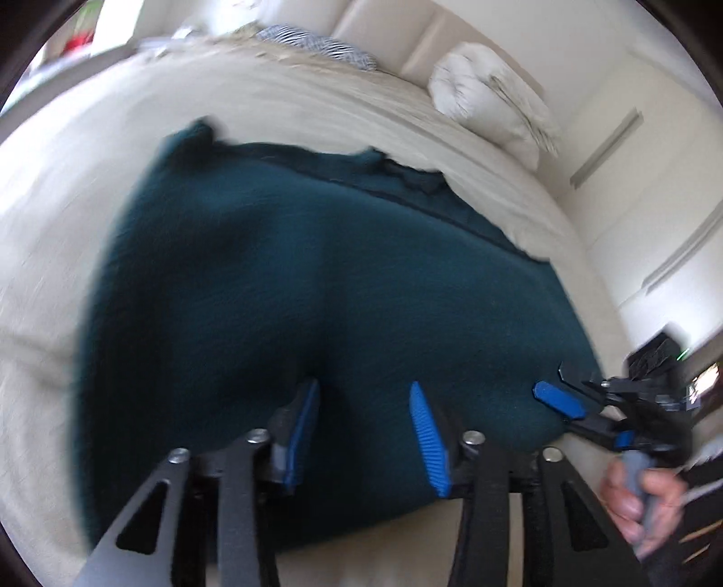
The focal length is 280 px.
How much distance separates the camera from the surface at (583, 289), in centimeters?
The camera is 48.2 cm from the surface at (583, 289).

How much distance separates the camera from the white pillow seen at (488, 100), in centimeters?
The camera is 81.6 cm from the white pillow seen at (488, 100).

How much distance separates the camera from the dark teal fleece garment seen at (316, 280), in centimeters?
The camera is 13.5 cm from the dark teal fleece garment seen at (316, 280).

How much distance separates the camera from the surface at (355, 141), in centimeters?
The camera is 27.7 cm from the surface at (355, 141).

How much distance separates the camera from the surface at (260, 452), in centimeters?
The camera is 6.8 cm from the surface at (260, 452).

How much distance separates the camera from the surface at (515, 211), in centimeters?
The camera is 45.8 cm from the surface at (515, 211).

